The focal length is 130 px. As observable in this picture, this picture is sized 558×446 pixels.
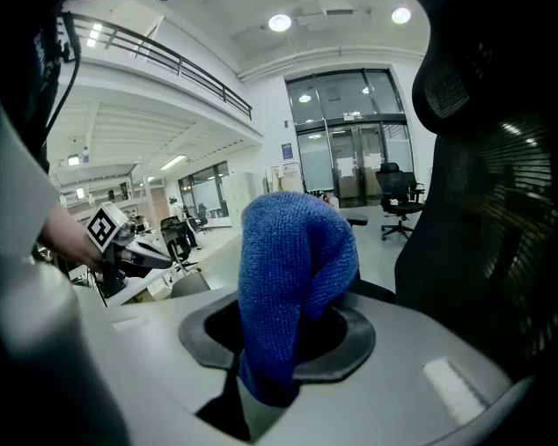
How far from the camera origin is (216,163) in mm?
4337

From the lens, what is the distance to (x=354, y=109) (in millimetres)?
2842

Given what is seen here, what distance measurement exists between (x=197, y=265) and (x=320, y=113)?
197.83 inches

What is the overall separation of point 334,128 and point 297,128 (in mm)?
1125

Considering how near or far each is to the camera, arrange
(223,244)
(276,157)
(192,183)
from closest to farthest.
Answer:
1. (223,244)
2. (276,157)
3. (192,183)

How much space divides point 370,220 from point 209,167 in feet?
18.906

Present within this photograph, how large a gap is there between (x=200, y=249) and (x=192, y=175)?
3836 millimetres

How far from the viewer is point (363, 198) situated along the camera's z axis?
360.6 cm

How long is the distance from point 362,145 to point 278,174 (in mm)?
2623

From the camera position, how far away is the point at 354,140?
3154 millimetres

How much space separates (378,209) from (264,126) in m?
4.090

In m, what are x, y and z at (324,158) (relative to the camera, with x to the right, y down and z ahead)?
(1.346, -1.900, 3.580)

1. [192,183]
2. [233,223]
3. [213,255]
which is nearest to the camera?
[213,255]

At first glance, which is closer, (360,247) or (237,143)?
(360,247)

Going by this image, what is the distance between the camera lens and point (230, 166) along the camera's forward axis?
421.3 cm

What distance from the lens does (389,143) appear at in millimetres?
2866

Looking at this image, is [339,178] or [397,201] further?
[339,178]

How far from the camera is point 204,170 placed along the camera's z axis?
4.884m

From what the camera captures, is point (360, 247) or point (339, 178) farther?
point (339, 178)

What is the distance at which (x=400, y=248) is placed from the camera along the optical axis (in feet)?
4.605

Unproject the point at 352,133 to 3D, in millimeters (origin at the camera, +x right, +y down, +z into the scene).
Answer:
(2136, -2586, 3096)

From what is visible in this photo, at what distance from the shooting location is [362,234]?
2.054m

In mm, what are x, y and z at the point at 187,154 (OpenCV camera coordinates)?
(-2960, -2180, 3461)
